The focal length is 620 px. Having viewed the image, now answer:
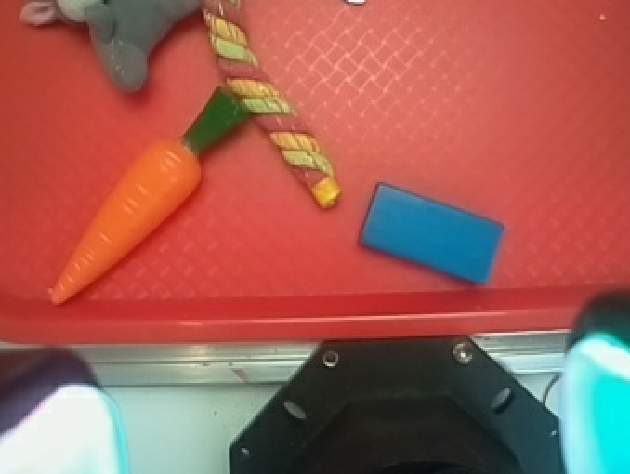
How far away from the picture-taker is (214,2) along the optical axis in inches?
10.70

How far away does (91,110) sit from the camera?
30.1 cm

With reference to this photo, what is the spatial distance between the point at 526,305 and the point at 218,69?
186mm

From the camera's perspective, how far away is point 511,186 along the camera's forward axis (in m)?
0.293

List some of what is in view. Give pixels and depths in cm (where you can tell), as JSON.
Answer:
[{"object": "rope toy", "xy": [222, 4]}, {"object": "carrot", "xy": [132, 205], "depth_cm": 27.6}]

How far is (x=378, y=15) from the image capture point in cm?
29.3

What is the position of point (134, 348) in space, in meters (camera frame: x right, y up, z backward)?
(-0.086, -0.053, -0.301)

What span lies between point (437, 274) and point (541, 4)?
0.144m

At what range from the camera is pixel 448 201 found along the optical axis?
0.965 feet

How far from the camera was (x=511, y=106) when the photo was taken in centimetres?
29.2

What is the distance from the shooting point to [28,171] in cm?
30.4

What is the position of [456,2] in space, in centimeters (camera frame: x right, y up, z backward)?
(7.0, 11.6, -29.2)

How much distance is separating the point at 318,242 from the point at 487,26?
0.445 ft

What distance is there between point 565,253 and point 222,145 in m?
0.175

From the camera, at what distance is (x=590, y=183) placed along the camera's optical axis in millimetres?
291
